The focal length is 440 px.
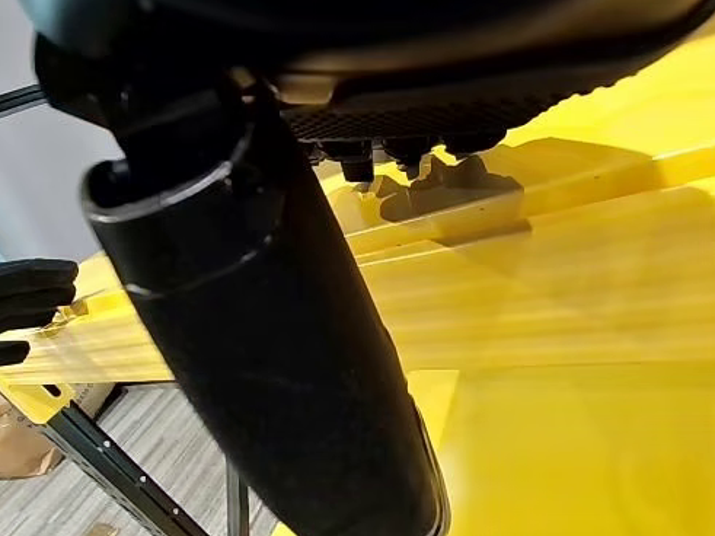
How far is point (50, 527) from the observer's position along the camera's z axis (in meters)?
1.14

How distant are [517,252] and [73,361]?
0.977ft

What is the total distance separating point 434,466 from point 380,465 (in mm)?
15

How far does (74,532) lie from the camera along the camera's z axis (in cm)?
108.4

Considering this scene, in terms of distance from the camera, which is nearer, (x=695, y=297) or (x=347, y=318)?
(x=347, y=318)

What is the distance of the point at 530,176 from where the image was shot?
0.354 feet

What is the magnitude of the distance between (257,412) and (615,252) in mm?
82

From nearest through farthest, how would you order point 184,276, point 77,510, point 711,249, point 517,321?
1. point 184,276
2. point 711,249
3. point 517,321
4. point 77,510

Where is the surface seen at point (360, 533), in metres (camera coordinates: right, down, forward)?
(0.001, 0.044, 0.075)

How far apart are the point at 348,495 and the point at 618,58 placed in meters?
0.07

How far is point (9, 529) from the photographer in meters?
1.20

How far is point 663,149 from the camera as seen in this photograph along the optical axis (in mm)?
93

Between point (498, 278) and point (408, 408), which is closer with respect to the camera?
point (408, 408)

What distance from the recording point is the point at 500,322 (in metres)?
0.12

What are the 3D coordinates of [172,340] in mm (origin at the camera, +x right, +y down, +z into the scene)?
(-23, 9, 56)

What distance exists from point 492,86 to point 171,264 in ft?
0.15

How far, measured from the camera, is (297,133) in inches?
2.81

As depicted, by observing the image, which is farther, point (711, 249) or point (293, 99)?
point (711, 249)

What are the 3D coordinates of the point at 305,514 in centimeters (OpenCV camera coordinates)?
(-0.8, 3.9, 7.2)

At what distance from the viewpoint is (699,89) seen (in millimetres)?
117

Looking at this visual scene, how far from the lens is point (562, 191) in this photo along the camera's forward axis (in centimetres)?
10.0

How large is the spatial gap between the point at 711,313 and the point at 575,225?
36 mm

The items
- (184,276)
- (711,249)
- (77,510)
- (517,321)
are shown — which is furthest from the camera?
(77,510)
